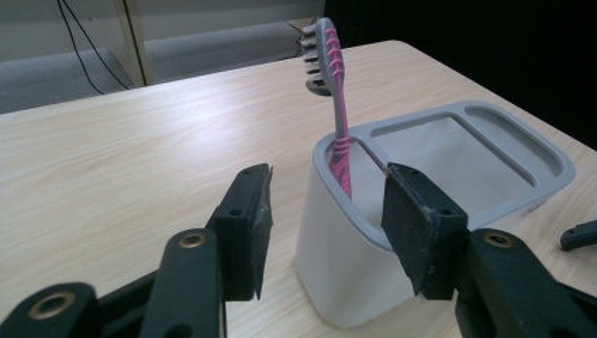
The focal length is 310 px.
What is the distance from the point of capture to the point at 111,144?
29.1 cm

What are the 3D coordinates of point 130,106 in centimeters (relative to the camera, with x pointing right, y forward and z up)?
(-18.5, 33.4, 6.9)

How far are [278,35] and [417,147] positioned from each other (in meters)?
1.981

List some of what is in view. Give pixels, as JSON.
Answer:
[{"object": "pink toothbrush", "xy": [337, 106]}]

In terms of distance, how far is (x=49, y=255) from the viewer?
0.211m

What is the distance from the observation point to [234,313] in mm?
202

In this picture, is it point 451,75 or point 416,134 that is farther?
point 451,75

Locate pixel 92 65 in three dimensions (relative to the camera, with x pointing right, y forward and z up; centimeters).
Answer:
(-89.6, 131.4, 45.0)

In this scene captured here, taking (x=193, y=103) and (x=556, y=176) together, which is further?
(x=193, y=103)

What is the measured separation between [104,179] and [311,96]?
0.251 meters

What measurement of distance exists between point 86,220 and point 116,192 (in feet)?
0.102

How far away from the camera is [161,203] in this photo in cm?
25.3

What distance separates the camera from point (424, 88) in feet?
1.503

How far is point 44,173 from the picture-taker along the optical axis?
0.257 metres

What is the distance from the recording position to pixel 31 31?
102.6 cm

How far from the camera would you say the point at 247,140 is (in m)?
0.322

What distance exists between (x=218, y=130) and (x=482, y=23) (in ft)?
3.027
